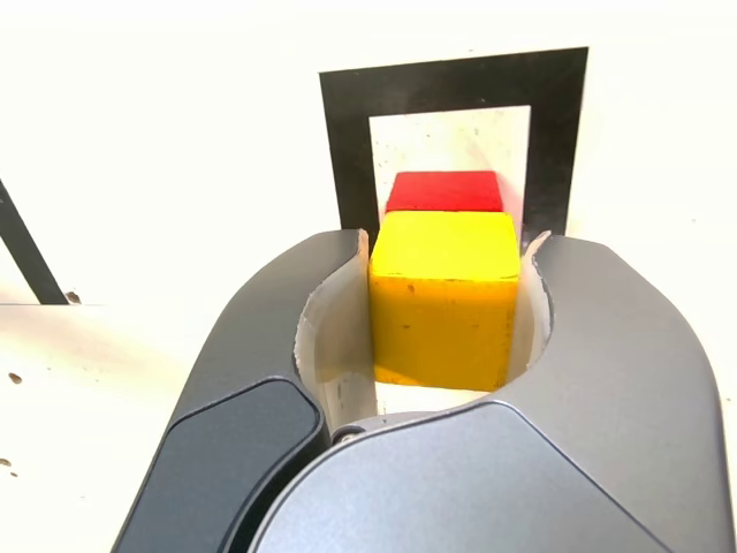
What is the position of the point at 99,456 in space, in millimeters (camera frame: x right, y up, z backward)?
(-203, -137, -341)

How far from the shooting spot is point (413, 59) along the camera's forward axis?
16.6cm

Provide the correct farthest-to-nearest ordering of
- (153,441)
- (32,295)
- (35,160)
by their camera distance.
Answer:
(153,441) → (32,295) → (35,160)

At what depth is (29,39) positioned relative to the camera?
184 millimetres

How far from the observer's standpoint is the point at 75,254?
0.786ft

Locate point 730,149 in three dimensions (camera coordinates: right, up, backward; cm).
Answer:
(13.5, 4.7, -16.5)

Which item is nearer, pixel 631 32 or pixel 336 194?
pixel 631 32

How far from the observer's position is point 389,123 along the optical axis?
0.587 feet

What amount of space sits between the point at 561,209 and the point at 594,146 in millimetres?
27

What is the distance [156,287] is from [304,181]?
0.357 ft

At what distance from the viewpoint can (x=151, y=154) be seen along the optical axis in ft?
0.664

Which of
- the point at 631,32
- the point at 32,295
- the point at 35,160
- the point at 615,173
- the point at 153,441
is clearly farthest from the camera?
the point at 153,441

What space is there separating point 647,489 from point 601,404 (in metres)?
0.012

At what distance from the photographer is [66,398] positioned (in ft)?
1.012

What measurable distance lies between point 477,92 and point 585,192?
6.0cm

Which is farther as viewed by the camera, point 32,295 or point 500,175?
point 32,295

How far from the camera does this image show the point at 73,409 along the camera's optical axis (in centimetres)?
31.4

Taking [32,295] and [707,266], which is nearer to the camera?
[707,266]

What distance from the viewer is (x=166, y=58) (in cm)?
17.9

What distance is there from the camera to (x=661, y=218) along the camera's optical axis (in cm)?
18.1

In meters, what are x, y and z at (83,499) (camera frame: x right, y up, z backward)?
(-0.240, -0.190, -0.379)

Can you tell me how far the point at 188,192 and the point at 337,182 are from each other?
72 millimetres

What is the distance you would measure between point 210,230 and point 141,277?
0.055 metres
